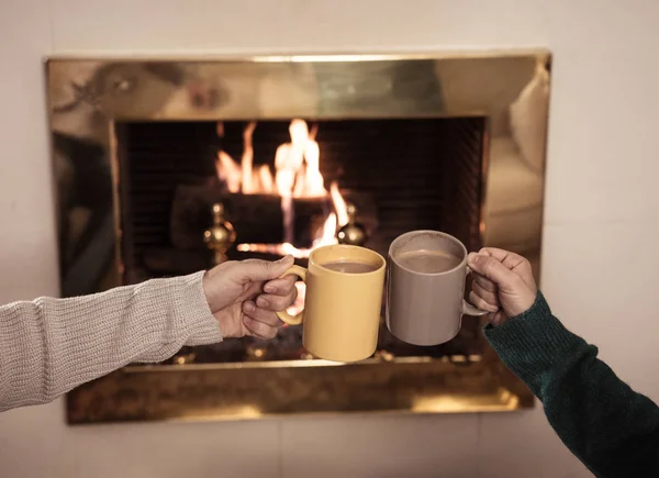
Could you estimate how far the brass fireplace surround is from the camera?
226 cm

How long would a straight line from the wood log at [256, 214] to the brass fireplace surround at [314, 99] be?
35 cm

From this vantage point, how far off is the surface at [525, 287]?
189 cm

Tell me the distance from the camera to the wood log at [256, 214].
251 cm

